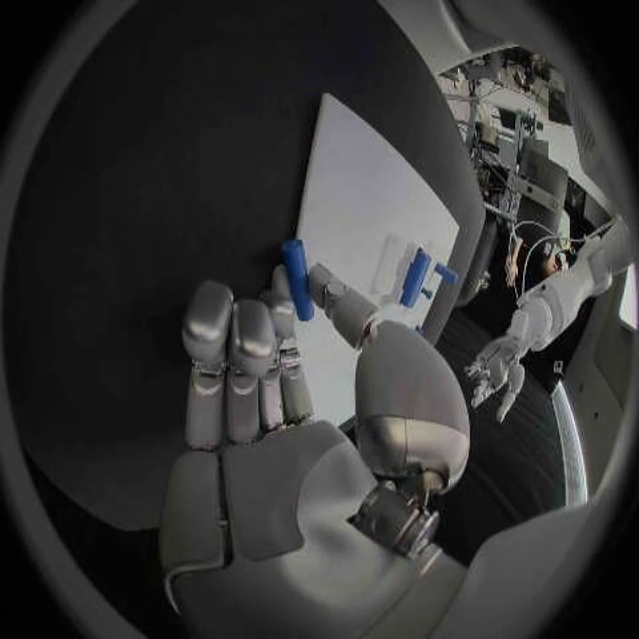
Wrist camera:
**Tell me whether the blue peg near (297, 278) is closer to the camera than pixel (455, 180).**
Yes

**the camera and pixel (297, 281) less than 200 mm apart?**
Yes

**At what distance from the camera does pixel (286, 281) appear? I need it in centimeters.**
12.3 cm

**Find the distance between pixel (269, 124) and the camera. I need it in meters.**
0.078 m

